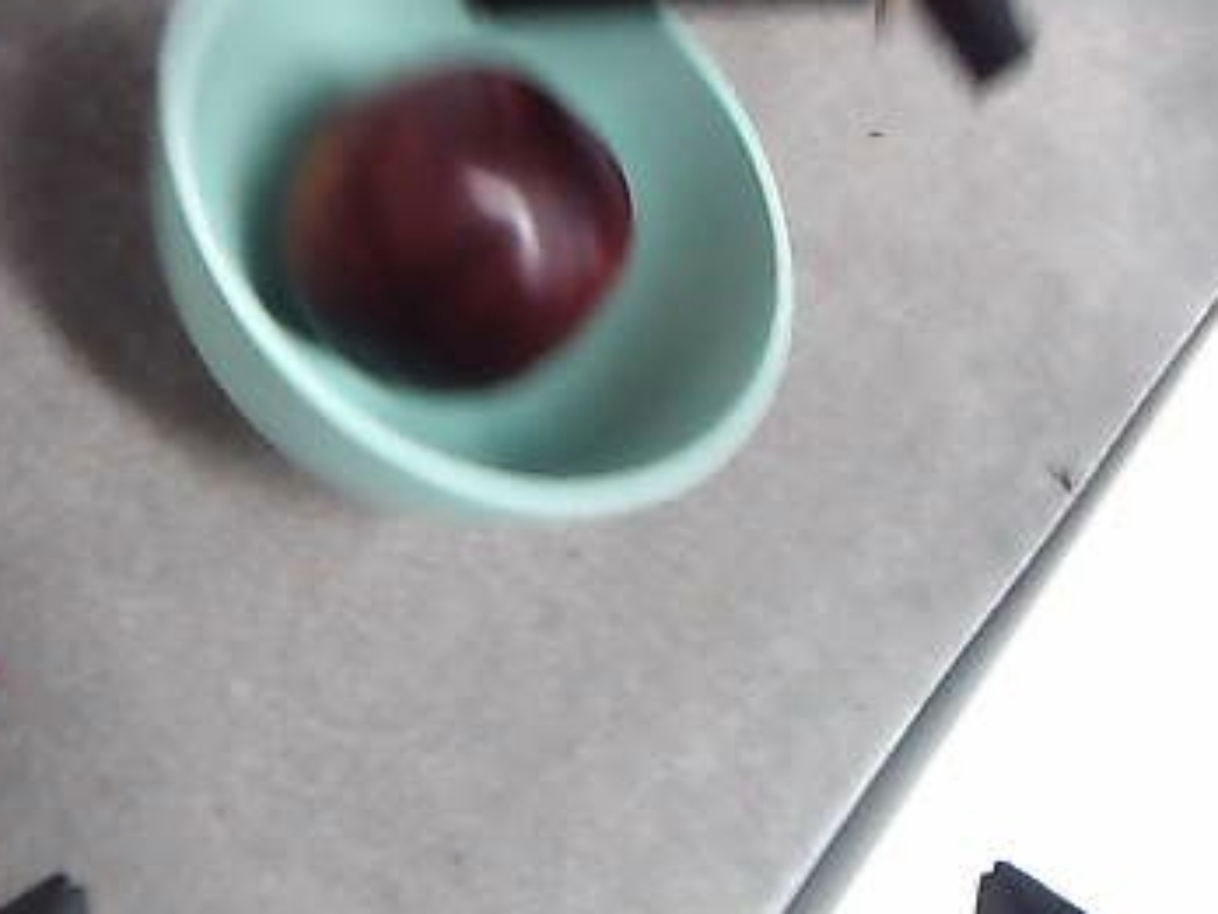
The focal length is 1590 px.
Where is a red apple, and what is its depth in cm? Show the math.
Position in the image: (460, 222)
Edge pixels: (301, 303), (605, 151)
Span in pixels = √((605 − 301)² + (303 − 151)²) = 340 px
True span ≈ 6.5 cm
Depth = focal length × true span / span in pixels = 1590 × 6.5 / 340 = 30.4 cm
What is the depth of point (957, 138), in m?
0.453
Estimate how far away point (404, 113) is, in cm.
29.1
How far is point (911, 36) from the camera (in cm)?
45.9
